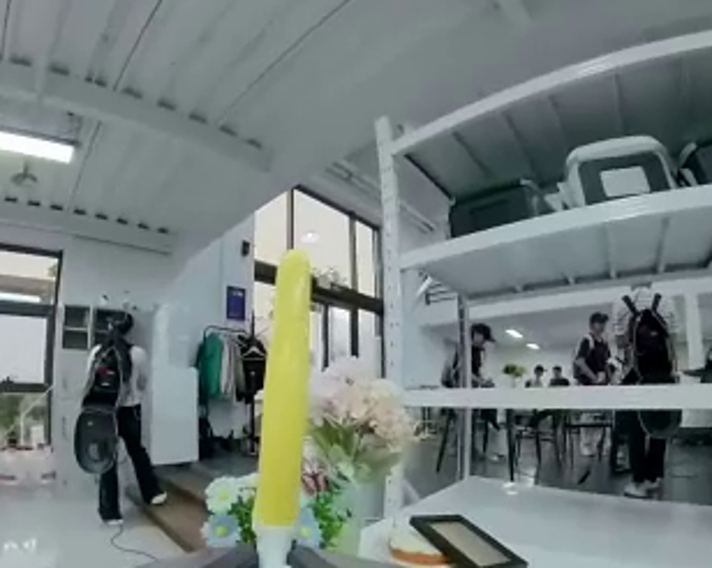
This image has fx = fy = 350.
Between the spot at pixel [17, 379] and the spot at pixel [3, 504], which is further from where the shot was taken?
The spot at pixel [17, 379].
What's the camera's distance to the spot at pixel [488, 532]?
Approx. 0.74 meters.
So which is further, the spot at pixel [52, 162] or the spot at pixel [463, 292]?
The spot at pixel [52, 162].
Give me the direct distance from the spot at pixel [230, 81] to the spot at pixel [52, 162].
Approx. 1.75 meters.
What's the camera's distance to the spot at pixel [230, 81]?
Approx. 2.11 meters.
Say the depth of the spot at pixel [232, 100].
Approx. 2.27 meters.
